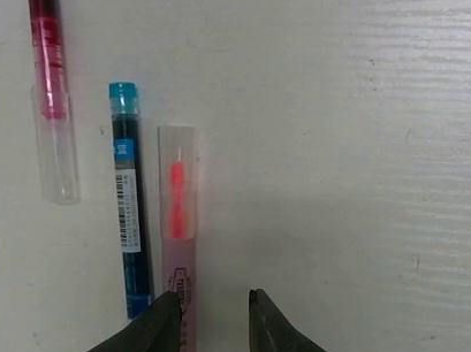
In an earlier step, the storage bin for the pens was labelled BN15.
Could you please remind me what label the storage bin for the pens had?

The storage bin for the pens was labelled BN15.

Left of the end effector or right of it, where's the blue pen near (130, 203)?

The blue pen near (130, 203) is positioned to the gripper's left.

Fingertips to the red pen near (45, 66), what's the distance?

From the end effector fingertips to the red pen near (45, 66) it is 10.6 cm.

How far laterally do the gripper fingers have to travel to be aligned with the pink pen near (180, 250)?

Lining my fingers up with the pink pen near (180, 250) takes a sideways move of 1.3 cm left.

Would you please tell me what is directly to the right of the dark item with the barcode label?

A pink pen-like item with a clear upper part is directly to its right.

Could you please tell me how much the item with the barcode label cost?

Sorry, the photo can't tell me that.

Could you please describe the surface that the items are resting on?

They are resting on a plain, pale surface with a few small marks on it.

